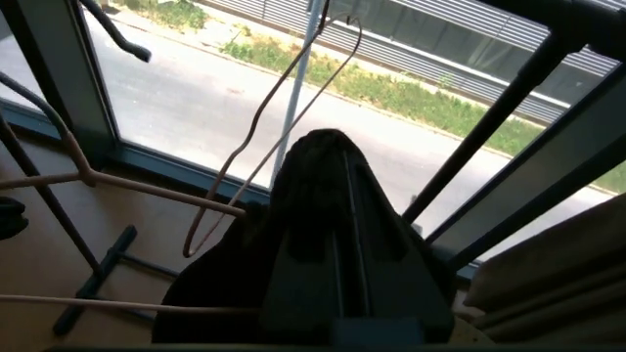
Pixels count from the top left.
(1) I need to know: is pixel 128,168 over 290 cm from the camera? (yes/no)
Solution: No
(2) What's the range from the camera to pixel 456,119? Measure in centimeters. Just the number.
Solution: 96.6
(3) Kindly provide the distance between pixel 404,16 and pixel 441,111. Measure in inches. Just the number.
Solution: 12.5
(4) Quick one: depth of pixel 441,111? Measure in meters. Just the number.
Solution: 0.959
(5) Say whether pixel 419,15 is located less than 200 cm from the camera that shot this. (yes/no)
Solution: Yes
